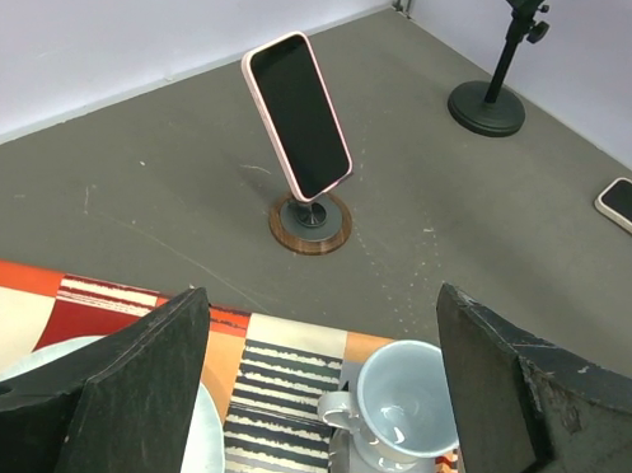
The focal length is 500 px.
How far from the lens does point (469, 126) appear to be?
69.9 centimetres

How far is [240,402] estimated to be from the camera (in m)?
0.43

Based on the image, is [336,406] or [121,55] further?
[121,55]

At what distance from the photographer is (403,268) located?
54.3 cm

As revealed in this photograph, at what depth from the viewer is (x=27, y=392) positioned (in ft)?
0.24

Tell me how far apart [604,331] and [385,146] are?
0.34m

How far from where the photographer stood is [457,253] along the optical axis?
1.852ft

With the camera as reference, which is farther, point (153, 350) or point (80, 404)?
point (153, 350)

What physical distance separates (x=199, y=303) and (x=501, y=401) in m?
0.08

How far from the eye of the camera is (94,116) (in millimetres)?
637

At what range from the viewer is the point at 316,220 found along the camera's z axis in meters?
0.56

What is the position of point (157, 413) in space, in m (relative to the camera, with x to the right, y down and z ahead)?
(-0.034, 0.037, 0.104)

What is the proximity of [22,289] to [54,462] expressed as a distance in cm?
47.2

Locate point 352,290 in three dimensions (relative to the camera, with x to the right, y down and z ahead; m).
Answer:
(0.038, 0.056, 0.520)

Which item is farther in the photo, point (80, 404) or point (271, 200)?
point (271, 200)

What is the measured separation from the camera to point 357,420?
1.189 ft

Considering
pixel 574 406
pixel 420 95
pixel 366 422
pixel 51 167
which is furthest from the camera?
pixel 420 95

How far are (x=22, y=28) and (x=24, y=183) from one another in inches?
6.84

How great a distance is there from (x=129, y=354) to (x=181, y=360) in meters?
0.03

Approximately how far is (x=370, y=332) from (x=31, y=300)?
1.066 ft

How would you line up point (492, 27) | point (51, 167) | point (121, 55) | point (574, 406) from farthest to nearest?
1. point (492, 27)
2. point (121, 55)
3. point (51, 167)
4. point (574, 406)

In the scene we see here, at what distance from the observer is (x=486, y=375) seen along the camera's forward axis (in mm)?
102

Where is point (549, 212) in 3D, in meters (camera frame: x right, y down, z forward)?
(0.294, -0.030, 0.619)
